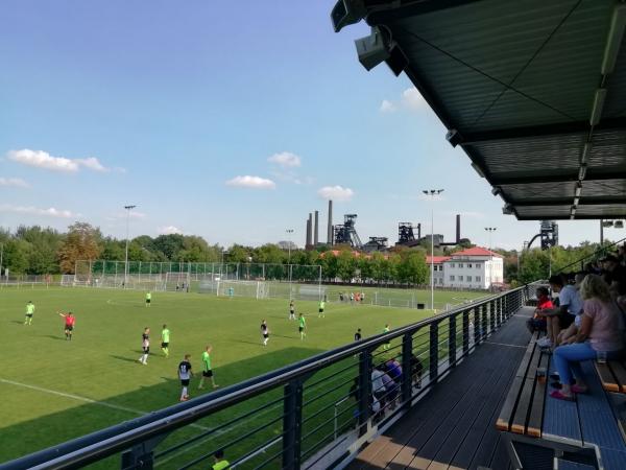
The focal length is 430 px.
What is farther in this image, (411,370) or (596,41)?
(411,370)

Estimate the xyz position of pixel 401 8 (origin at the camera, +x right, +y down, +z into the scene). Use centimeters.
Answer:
(79, -203, 387)

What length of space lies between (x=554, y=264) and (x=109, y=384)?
6767 centimetres

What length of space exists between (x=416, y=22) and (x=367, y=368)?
3.61m

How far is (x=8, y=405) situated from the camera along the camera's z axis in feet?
39.1

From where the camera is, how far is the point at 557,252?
233ft

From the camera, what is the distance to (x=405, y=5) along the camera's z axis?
3.84 metres

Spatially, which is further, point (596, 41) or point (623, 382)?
point (596, 41)

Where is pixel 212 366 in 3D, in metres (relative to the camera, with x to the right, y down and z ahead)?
(-3.95, 5.14, 16.92)

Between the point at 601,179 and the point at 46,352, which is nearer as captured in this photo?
the point at 601,179

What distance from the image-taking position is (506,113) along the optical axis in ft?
22.3

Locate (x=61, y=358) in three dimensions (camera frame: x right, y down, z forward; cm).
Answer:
(-1025, 503, 1753)

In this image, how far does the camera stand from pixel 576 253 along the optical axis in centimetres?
6862

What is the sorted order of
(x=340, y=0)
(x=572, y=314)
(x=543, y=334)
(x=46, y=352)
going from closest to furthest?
(x=340, y=0)
(x=572, y=314)
(x=543, y=334)
(x=46, y=352)

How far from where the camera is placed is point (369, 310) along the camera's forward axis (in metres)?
38.8

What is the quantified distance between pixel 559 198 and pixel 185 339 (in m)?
18.2

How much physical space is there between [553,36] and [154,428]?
5.13 m

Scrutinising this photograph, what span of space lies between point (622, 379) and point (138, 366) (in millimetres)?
16458

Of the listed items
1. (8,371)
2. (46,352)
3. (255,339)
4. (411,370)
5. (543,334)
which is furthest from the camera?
(255,339)

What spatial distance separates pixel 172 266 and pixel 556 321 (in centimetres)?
6139

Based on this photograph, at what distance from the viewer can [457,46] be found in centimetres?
486

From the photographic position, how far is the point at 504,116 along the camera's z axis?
693 centimetres

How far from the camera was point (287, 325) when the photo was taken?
28625 millimetres
